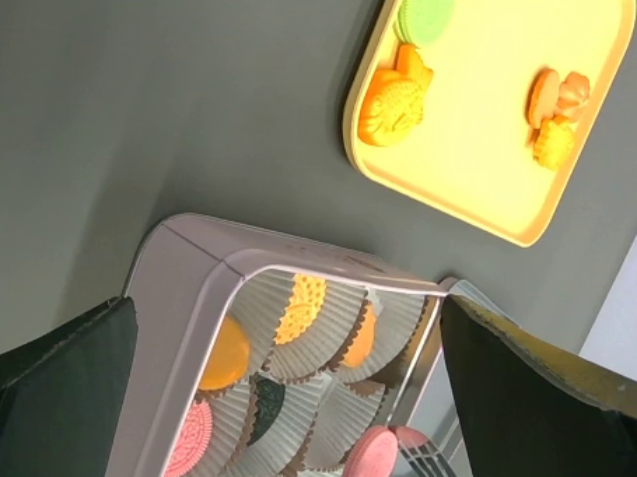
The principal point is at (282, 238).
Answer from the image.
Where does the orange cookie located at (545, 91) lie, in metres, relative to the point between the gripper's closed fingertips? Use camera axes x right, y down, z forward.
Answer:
(0.192, -0.128, 0.251)
